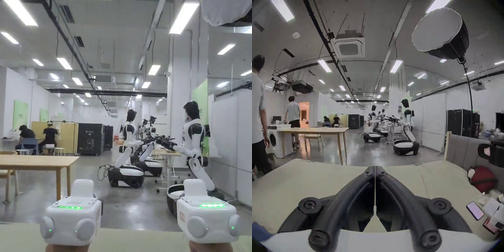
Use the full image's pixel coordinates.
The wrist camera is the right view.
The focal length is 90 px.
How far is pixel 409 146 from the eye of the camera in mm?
2332

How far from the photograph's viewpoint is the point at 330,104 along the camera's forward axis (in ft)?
24.43

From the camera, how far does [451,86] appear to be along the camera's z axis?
214.49 inches

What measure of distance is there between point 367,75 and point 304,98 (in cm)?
569.8

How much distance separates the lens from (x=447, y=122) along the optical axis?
11.903 feet

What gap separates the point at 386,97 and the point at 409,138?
6.80 meters

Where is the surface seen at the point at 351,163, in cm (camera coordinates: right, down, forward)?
(-58.2, 83.2, 191.5)

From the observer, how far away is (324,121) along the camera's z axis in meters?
5.81

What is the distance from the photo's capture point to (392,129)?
4.33 meters

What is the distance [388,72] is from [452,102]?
219.08 inches

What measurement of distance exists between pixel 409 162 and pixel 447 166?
1238 mm

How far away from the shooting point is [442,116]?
2267 mm

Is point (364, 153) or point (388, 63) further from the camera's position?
point (388, 63)

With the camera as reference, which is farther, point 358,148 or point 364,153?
point 358,148

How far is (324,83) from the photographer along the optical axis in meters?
7.33

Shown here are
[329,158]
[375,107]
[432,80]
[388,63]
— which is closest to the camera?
[329,158]

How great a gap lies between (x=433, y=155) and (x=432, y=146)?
1.714ft

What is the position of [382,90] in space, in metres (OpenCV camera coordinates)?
(0.401, -2.864, 7.176)

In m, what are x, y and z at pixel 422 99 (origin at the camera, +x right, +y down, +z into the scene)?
(1.605, -0.960, 3.092)

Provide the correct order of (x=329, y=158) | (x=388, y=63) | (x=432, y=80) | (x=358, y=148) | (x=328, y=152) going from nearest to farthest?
(x=329, y=158), (x=328, y=152), (x=358, y=148), (x=388, y=63), (x=432, y=80)

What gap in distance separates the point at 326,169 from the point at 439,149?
9.367 feet

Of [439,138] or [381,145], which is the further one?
[381,145]

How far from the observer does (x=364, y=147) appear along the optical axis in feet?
10.43
